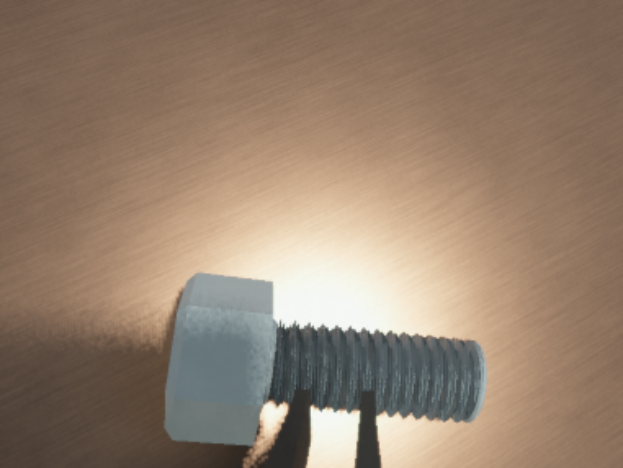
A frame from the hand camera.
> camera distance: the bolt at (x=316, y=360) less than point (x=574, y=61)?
yes
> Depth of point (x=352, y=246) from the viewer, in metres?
approximately 0.172 metres
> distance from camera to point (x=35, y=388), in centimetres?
approximately 15.6 centimetres
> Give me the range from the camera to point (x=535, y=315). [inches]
approximately 6.9 inches
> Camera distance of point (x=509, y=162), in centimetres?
approximately 18.3 centimetres
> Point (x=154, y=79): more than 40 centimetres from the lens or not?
no
